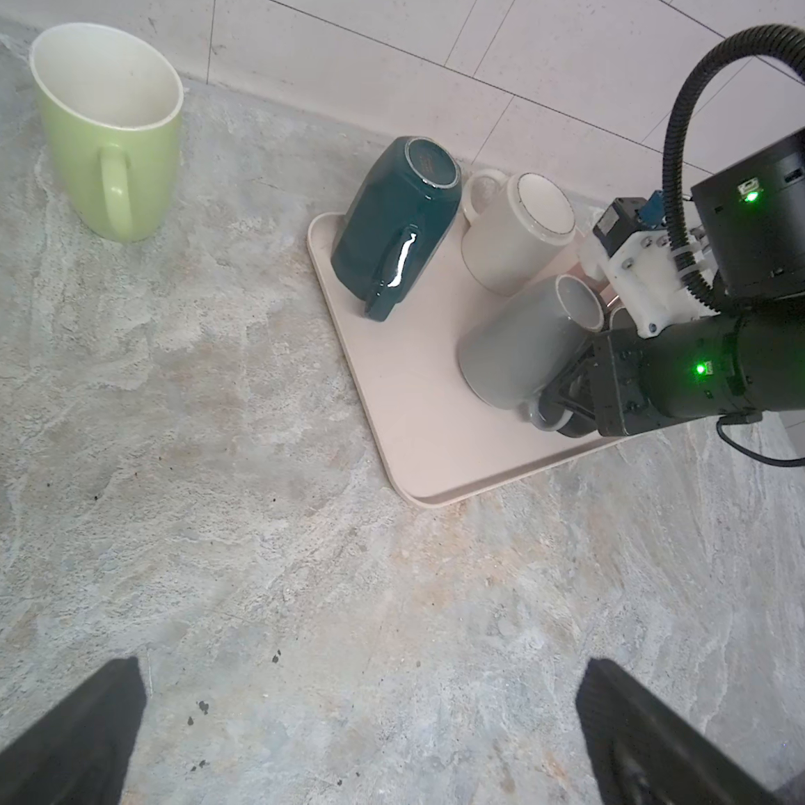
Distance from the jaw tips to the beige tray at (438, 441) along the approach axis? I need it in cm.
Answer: 27.7 cm
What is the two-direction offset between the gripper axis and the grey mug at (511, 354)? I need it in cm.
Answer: Right 12.3 cm; down 5.2 cm
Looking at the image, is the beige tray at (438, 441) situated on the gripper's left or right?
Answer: Right
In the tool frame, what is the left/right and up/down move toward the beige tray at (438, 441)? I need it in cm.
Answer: Right 6.3 cm; down 11.4 cm
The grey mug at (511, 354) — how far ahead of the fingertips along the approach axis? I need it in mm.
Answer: 306 mm
